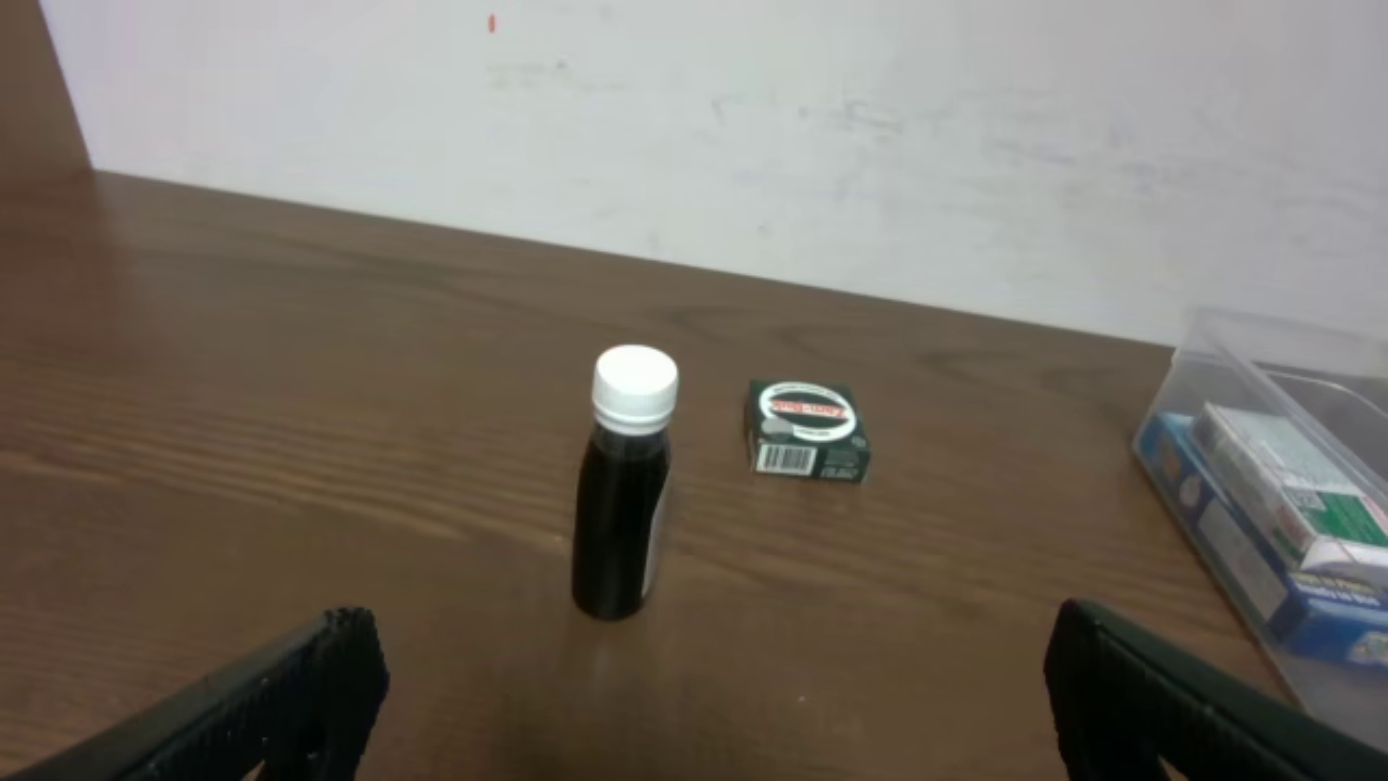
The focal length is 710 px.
width of the small black bottle at (x=623, y=478) in scene ... 0.033 metres
the small dark box at (x=807, y=437) grip opening ... 0.065 metres
range to the small black bottle at (x=623, y=478) ... 0.258 metres
